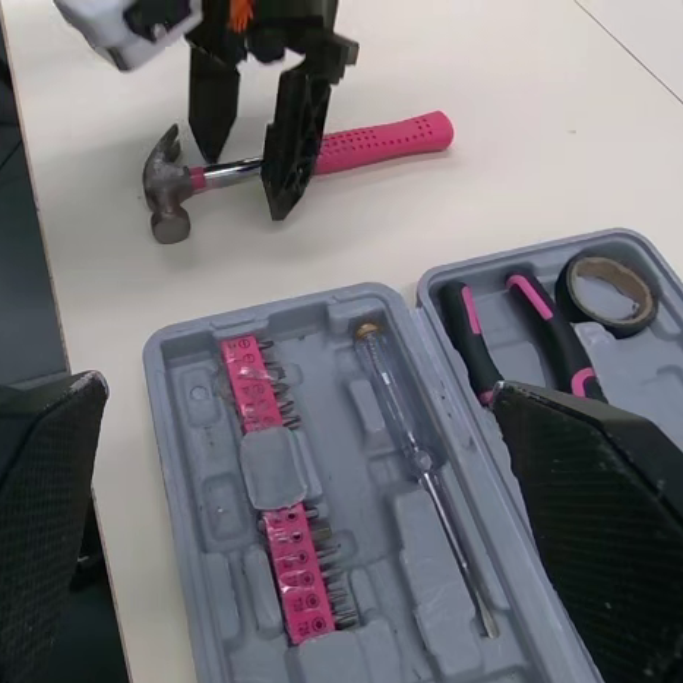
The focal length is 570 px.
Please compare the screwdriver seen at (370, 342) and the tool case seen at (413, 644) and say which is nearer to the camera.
tool case
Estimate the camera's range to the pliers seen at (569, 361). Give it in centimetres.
24.7
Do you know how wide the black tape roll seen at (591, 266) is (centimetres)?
4.5
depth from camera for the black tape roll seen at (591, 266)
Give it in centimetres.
27.7
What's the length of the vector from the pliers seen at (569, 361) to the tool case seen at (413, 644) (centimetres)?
13.6
